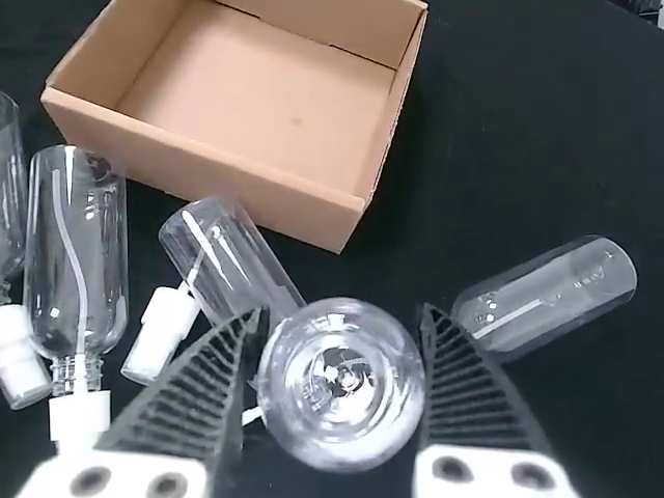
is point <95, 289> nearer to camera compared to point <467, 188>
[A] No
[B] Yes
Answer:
[B] Yes
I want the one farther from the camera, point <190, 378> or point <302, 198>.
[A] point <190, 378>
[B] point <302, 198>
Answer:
[B] point <302, 198>
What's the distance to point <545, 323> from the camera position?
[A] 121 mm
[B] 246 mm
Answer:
[B] 246 mm
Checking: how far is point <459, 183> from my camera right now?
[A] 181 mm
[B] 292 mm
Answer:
[B] 292 mm
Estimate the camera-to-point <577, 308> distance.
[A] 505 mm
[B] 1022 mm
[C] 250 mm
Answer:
[C] 250 mm
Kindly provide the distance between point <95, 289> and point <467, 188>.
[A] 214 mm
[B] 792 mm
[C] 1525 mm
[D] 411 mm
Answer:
[A] 214 mm
